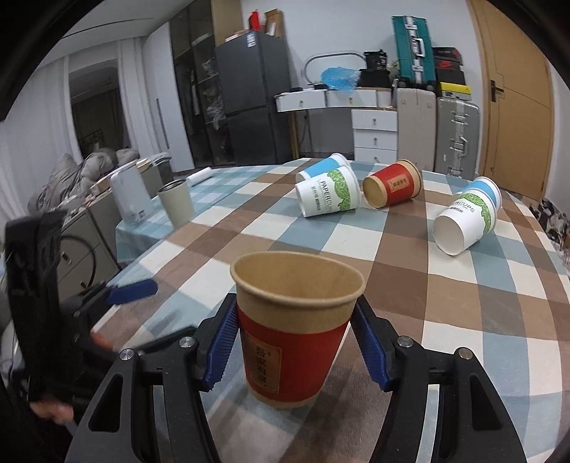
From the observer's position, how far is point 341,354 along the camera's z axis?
156 mm

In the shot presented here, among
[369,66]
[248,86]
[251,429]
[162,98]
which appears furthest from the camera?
[162,98]

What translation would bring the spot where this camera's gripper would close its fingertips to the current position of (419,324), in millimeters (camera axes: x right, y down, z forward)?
(110, 34, 33)

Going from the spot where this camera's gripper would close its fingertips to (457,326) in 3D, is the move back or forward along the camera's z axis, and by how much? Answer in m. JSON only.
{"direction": "forward", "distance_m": 0.020}

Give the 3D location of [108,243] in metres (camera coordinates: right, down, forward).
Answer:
(-0.907, -0.011, 0.775)

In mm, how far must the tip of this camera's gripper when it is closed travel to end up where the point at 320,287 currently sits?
19

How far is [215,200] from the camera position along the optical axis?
694mm

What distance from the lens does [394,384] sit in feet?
0.21

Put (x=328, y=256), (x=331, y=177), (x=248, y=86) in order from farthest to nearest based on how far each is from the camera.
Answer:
(x=248, y=86)
(x=331, y=177)
(x=328, y=256)

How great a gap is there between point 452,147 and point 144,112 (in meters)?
3.75

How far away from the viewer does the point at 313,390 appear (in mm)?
107

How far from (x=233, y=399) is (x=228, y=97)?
2340 mm

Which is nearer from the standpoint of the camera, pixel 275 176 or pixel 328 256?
pixel 328 256

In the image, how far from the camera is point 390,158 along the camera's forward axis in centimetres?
152.8

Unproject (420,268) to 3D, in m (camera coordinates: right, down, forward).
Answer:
(0.143, 0.025, 0.217)

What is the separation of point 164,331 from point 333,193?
0.28 m

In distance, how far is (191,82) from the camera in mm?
1902

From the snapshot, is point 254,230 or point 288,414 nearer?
point 288,414

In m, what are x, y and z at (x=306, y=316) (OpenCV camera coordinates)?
(0.005, 0.029, 0.085)

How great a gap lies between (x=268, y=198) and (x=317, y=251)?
19.7 centimetres

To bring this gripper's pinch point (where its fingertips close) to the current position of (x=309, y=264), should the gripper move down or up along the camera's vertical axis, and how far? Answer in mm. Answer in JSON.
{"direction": "up", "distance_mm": 25}

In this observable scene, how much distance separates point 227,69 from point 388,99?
1.51 metres

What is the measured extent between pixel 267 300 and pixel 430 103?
69.58 inches

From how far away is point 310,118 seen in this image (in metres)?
2.01

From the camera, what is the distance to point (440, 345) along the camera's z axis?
0.14 metres

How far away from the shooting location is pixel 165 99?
215.5 centimetres

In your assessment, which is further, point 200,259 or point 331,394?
point 200,259
